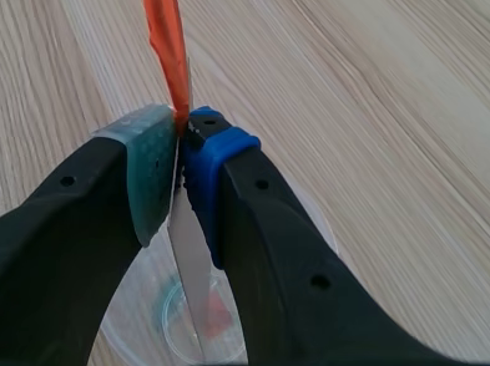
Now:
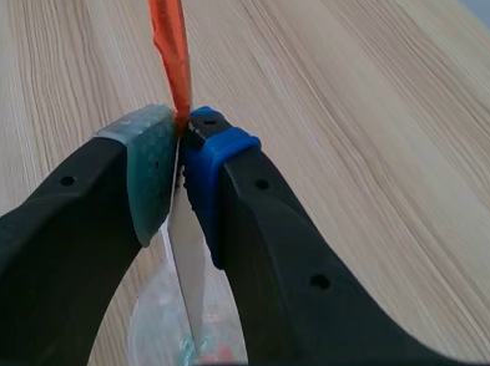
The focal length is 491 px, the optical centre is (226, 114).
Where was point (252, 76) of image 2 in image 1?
out of view
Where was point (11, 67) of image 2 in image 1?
out of view
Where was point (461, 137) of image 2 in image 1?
[465, 48]
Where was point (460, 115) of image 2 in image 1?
[461, 25]
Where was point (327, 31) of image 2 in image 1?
out of view
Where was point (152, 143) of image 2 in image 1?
on the gripper
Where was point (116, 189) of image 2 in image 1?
on the gripper
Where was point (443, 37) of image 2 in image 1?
out of view
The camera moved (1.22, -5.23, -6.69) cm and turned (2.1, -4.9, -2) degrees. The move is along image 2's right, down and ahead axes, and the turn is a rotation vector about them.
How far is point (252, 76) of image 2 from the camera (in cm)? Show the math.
Match in image 1: out of view, so can't triangulate
Estimated depth: about 47.7 cm
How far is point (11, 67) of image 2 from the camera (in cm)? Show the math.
Match in image 1: out of view, so can't triangulate
Estimated depth: about 47.9 cm
